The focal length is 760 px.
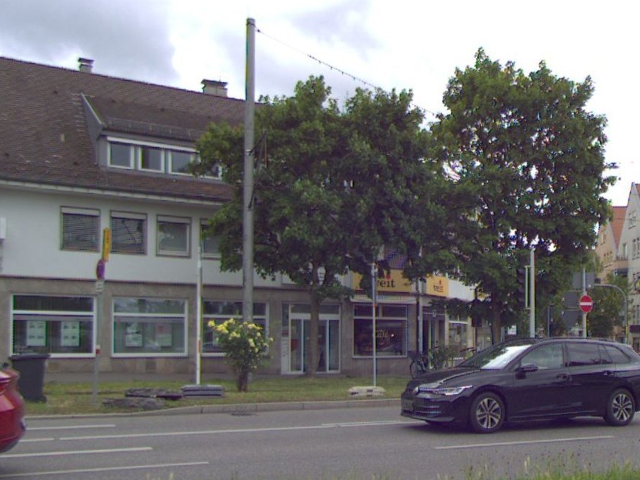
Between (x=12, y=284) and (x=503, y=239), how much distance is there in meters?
16.9

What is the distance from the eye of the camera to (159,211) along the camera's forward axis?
29.7 meters

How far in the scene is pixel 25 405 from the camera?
7.33 m

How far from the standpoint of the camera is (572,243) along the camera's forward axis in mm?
27099

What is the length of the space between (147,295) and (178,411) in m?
16.1

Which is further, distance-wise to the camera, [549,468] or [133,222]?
[133,222]

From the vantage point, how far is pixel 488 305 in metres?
27.2

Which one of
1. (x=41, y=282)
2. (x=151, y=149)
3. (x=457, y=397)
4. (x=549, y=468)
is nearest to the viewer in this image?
(x=549, y=468)

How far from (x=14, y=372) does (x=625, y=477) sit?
5705 millimetres

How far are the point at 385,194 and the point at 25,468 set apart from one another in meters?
17.5

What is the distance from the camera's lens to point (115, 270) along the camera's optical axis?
2880 cm

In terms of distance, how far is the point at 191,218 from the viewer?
30.3 metres

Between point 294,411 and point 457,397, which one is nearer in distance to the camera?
point 457,397

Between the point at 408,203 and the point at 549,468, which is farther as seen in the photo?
the point at 408,203

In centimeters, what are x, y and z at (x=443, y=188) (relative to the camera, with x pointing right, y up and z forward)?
(498, 199, 3030)

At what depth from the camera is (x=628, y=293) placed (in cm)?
7338

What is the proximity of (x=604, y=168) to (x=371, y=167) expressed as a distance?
376 inches

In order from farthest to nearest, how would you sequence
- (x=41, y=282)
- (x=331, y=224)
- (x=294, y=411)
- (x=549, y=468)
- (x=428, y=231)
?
(x=428, y=231) > (x=41, y=282) > (x=331, y=224) > (x=294, y=411) > (x=549, y=468)

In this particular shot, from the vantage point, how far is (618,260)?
249 feet

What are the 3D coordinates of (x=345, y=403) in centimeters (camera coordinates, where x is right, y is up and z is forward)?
(53, -325, 1549)

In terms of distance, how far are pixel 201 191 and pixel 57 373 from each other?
874 inches

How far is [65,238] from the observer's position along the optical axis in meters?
28.3

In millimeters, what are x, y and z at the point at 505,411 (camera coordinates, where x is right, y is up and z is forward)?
(2880, -2548, 11307)
